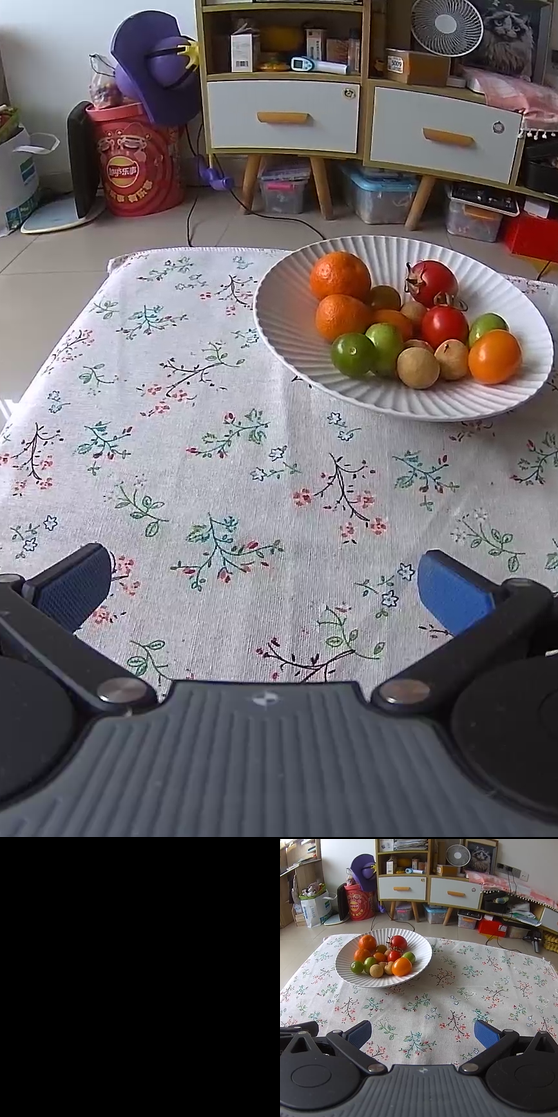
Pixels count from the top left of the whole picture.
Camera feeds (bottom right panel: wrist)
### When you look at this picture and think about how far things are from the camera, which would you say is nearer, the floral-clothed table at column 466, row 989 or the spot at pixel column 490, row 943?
floral-clothed table at column 466, row 989

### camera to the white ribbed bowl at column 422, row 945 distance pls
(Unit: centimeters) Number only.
34.8

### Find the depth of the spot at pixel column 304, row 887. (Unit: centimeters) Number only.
109.4

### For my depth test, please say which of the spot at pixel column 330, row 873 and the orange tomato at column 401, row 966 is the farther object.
spot at pixel column 330, row 873

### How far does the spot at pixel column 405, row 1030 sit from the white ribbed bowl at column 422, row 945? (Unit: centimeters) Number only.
19.1

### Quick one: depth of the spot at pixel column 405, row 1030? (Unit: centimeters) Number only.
24.0

